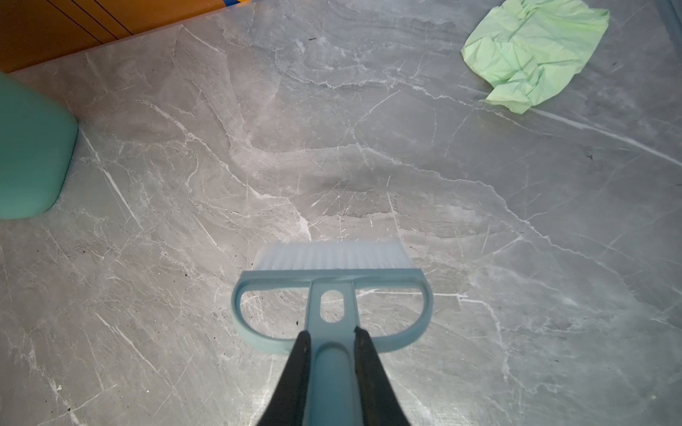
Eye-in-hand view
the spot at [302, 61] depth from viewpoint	12.7 inches
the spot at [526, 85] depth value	8.9 inches
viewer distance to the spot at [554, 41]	9.2 inches
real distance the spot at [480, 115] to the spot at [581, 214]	4.9 inches
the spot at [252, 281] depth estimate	4.5 inches
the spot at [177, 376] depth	10.6 inches
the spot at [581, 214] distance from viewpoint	8.5 inches
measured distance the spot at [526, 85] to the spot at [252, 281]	11.2 inches
